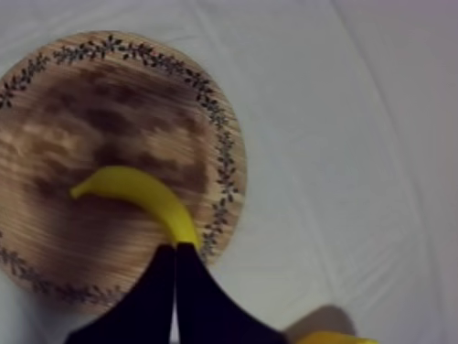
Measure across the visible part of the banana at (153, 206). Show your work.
Actual span ≈ 11.3 cm
Opposite edges: (90, 176), (194, 226)
Apparent span = sqrt((194 - 90)^2 + (226 - 176)^2) = 115 px
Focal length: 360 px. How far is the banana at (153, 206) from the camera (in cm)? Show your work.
Distance = focal length * actual span / apparent span = 360 * 11.3 / 115 = 35.4 cm
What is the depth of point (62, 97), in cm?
35.2
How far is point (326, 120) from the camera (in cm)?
42.6
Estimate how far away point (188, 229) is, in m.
0.343
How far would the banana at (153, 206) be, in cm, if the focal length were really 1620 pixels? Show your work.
Distance = focal length * actual span / apparent span = 1620 * 11.3 / 115 = 159.2 cm
